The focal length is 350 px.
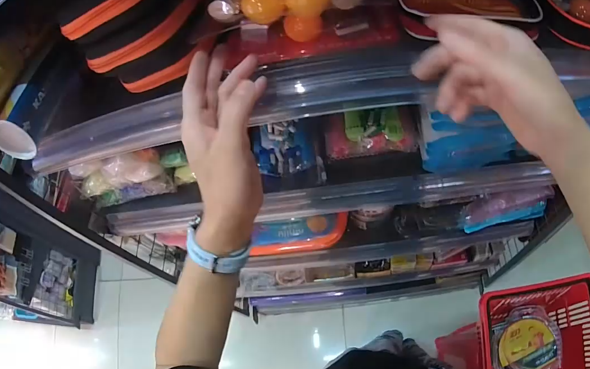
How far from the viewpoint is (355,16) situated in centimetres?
32.1

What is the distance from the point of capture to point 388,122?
501 millimetres

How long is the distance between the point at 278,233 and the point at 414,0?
51.9cm

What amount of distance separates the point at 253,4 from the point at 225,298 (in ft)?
0.907

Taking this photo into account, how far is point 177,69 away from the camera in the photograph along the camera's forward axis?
0.339m

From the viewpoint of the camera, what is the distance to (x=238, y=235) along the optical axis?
0.286 metres

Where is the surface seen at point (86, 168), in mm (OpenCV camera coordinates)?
(-360, -30, 517)

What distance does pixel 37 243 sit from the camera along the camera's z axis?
134.2 centimetres

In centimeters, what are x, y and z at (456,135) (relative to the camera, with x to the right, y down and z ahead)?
(21.7, -6.8, 42.9)

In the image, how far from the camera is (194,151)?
26.1 centimetres

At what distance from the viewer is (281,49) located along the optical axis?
0.344 meters

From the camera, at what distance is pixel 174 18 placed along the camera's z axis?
298mm

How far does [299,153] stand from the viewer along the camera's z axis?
0.570 m

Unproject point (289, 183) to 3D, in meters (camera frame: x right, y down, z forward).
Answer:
(-0.008, -0.002, 0.542)
